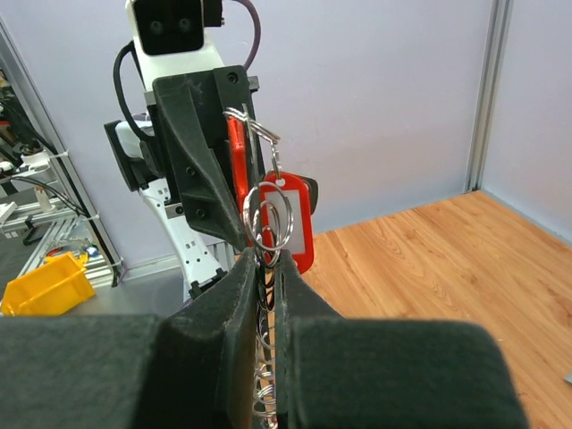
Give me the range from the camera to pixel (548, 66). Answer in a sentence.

I'd say 72.2 cm.

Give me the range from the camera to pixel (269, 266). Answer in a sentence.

I'd say 13.7 cm.

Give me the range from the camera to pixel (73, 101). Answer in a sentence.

I'd say 68.8 cm.

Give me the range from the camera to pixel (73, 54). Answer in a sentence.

I'd say 65.0 cm.

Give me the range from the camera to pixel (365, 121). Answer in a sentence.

I'd say 86.3 cm.

